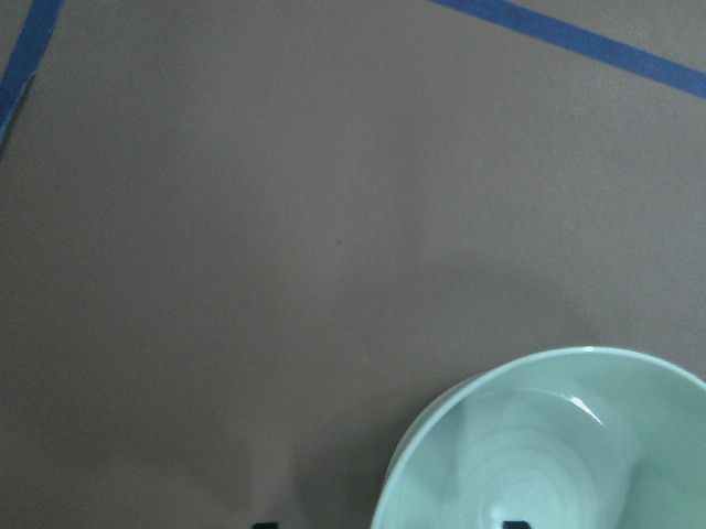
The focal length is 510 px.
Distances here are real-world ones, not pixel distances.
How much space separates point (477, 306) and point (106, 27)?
0.526 feet

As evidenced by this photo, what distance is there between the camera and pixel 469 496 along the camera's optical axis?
171 millimetres

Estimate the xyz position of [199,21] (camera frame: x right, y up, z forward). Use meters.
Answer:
(-0.054, 0.086, 0.178)

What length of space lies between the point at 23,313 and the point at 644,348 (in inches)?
8.39

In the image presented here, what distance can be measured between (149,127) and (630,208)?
0.173 m

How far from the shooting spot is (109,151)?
17.2 cm

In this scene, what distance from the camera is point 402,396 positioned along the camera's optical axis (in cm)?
17.5

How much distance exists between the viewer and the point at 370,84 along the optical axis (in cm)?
18.2

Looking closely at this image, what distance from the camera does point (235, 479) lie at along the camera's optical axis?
0.168 metres

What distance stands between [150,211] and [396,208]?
0.083 m

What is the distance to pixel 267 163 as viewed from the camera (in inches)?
6.95

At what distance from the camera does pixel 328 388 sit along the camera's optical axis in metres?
0.173

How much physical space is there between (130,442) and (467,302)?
12.1 cm

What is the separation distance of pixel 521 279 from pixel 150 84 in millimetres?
145

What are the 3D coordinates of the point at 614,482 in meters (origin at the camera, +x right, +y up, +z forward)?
(0.089, -0.073, 0.174)

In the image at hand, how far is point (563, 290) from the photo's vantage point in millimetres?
183

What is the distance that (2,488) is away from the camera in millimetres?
161

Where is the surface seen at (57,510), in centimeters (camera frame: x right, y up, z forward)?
(-9.4, -7.7, 16.2)
